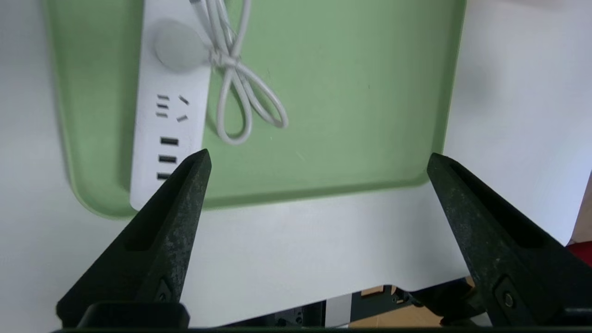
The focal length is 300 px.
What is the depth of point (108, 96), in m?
0.228
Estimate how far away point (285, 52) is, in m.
0.274
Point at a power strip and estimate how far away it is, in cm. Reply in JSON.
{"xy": [171, 90], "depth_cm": 21.7}
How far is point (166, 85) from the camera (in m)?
0.215
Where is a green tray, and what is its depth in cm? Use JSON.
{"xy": [352, 58], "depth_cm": 30.2}
